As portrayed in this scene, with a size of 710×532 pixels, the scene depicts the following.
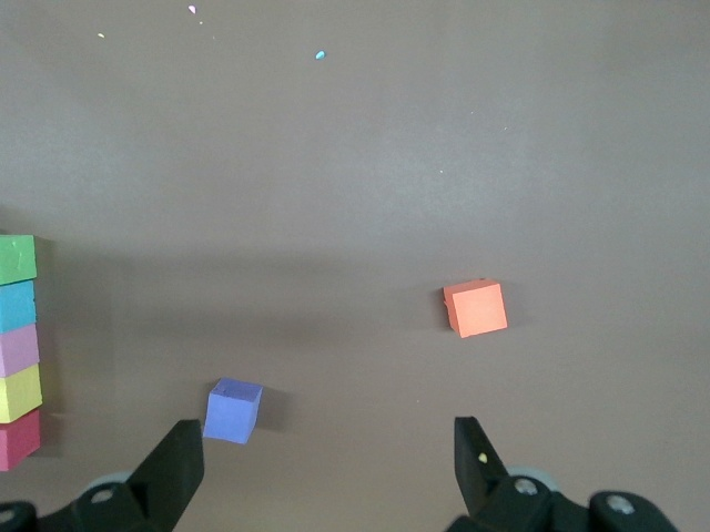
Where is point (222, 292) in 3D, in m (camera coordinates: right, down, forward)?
(-0.190, 0.034, 0.602)

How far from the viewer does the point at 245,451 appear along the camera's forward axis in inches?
24.92

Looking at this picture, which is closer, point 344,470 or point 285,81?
point 285,81

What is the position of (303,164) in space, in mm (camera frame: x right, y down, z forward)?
(-73, -139, 579)

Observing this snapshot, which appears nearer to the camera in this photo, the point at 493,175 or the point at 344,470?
the point at 493,175

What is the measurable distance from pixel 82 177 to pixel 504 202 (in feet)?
1.89

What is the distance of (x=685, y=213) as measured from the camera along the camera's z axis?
0.58 metres

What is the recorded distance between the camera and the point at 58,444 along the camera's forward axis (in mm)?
634

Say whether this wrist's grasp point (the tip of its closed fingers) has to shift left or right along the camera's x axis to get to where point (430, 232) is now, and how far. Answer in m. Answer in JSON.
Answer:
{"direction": "right", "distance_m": 0.111}

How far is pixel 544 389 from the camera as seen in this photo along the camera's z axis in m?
0.62

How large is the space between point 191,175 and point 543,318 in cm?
52.6

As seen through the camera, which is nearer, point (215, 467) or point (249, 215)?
point (249, 215)

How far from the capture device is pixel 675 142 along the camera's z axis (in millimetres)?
570

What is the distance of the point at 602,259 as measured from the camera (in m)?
0.59

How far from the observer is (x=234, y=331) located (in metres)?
0.61

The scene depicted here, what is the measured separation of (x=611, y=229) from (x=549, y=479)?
37.5 centimetres

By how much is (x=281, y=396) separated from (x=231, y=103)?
413 millimetres

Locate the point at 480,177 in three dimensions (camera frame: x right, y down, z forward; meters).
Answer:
(0.166, -0.122, 0.579)

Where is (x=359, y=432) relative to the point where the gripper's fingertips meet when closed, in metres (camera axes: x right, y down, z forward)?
(0.014, 0.182, 0.464)

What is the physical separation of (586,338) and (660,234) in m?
0.17

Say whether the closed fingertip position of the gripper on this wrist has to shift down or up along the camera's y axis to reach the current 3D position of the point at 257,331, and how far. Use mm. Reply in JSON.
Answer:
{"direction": "down", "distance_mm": 31}

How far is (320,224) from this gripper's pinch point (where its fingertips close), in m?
0.44

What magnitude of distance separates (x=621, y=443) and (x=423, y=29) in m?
0.65

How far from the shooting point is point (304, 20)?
555 millimetres

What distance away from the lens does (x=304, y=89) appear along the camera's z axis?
0.57m
